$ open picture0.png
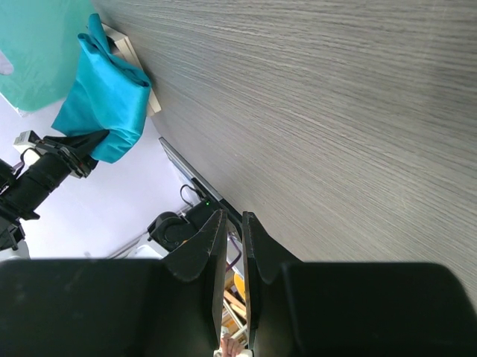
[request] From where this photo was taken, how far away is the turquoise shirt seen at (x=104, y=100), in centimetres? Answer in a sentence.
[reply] Looking through the camera, the turquoise shirt seen at (x=104, y=100) is about 54.3 centimeters away.
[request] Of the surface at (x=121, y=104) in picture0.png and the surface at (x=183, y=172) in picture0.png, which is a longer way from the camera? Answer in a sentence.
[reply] Of the surface at (x=121, y=104) in picture0.png and the surface at (x=183, y=172) in picture0.png, the camera is farther from the surface at (x=183, y=172) in picture0.png.
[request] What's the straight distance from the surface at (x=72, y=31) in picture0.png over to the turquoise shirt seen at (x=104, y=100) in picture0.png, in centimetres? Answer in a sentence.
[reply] A straight line from the surface at (x=72, y=31) in picture0.png to the turquoise shirt seen at (x=104, y=100) in picture0.png would be 20.0 centimeters long.
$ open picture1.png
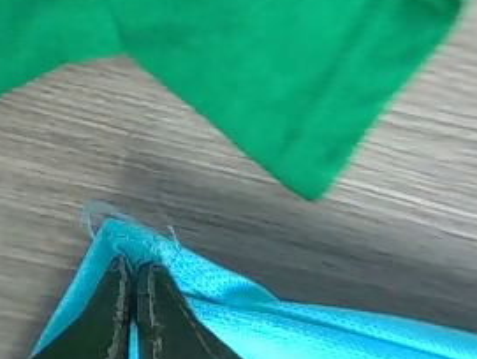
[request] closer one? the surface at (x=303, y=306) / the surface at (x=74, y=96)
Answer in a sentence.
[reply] Of the surface at (x=303, y=306) and the surface at (x=74, y=96), nearest the camera position is the surface at (x=74, y=96).
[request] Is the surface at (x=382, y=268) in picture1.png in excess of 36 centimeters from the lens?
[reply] no
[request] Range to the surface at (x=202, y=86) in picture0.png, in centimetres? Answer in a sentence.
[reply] Seen from the camera, the surface at (x=202, y=86) in picture0.png lies at a depth of 32.4 centimeters.
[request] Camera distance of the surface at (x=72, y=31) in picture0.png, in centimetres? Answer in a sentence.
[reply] Looking through the camera, the surface at (x=72, y=31) in picture0.png is about 60.5 centimeters away.
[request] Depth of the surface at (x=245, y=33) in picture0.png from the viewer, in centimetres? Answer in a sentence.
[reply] The distance between the camera and the surface at (x=245, y=33) in picture0.png comes out to 20.0 centimeters.
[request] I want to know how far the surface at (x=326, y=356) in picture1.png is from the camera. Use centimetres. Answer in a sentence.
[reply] The surface at (x=326, y=356) in picture1.png appears at a camera distance of 21.4 centimeters.
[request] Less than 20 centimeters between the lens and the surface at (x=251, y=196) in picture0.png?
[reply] no
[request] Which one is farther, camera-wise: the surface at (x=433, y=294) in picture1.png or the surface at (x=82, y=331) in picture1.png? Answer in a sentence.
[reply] Of the surface at (x=433, y=294) in picture1.png and the surface at (x=82, y=331) in picture1.png, the more distant from the viewpoint is the surface at (x=433, y=294) in picture1.png.
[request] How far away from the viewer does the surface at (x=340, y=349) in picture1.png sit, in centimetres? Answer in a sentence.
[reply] The camera sees the surface at (x=340, y=349) in picture1.png at a depth of 21.5 centimeters.
